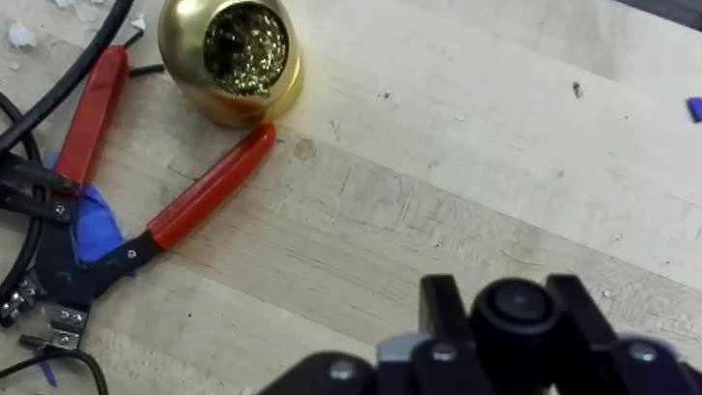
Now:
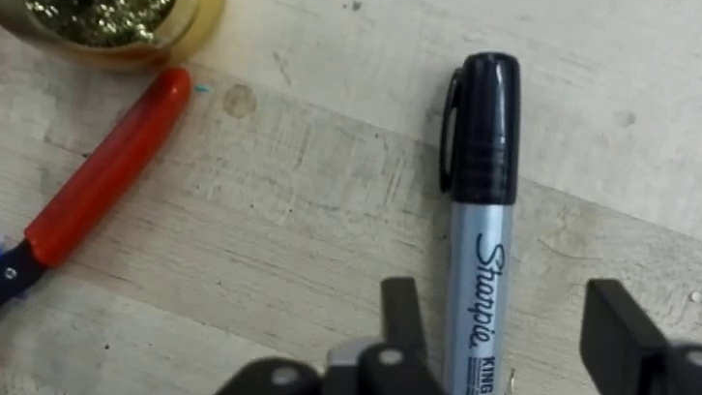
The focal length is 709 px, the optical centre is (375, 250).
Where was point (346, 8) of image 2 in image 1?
[380, 96]
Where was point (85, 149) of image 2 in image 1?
[195, 175]
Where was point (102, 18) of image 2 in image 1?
[238, 79]
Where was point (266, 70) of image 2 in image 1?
[324, 131]
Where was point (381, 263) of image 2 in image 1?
[392, 262]
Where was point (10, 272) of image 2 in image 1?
[131, 253]
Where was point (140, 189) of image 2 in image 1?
[230, 204]
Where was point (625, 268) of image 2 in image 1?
[559, 272]
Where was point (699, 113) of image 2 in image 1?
[604, 173]
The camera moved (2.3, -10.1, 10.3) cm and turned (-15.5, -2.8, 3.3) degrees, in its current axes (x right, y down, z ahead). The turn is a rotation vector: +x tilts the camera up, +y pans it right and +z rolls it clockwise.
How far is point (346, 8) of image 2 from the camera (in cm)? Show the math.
In image 1: (380, 96)
Lens distortion: small
Corrected for the turn = (380, 96) rotated by (15.5, 2.8, -3.3) degrees = (401, -124)
Shift in y = -124 - 8 = -132 px
Pixels from centre = -124 - 250 = -374 px
Depth = (focal length · move down - pixels from centre · move ahead) / shift = (709 · (-10.1) - (-374) · 10.3) / (-132) = (-7160.9 - (-3852.2)) / (-132) = -3308.7 / (-132) = 25.1 cm
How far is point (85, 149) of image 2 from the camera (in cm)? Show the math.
In image 1: (195, 175)
Lens distortion: small
Corrected for the turn = (195, 175) rotated by (15.5, 2.8, -3.3) degrees = (211, -17)
Shift in y = -17 - 149 = -166 px
Pixels from centre = -17 - 250 = -267 px
Depth = (focal length · move down - pixels from centre · move ahead) / shift = (709 · (-10.1) - (-267) · 10.3) / (-166) = (-7160.9 - (-2750.1)) / (-166) = -4410.8 / (-166) = 26.6 cm
